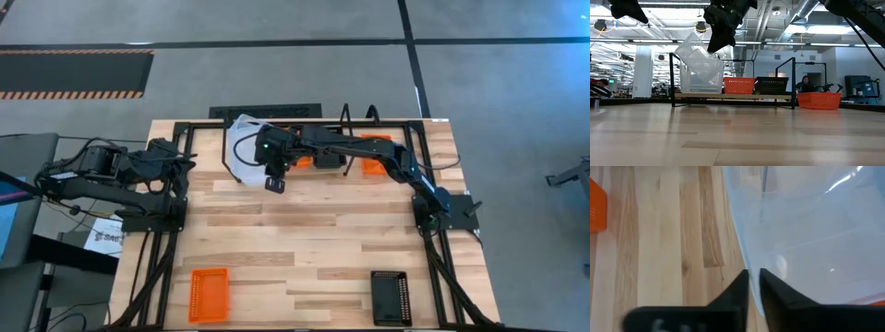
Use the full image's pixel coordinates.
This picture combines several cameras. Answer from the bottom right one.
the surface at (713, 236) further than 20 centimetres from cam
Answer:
Yes.
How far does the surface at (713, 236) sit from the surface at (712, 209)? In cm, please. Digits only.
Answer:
5.9
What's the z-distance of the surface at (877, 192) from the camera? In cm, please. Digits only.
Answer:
29.0
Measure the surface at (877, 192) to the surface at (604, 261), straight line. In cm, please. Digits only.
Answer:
56.3
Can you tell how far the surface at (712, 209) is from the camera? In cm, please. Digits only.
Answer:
30.8
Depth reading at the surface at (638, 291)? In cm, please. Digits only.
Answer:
28.3
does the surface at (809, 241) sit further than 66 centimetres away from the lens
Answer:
No.
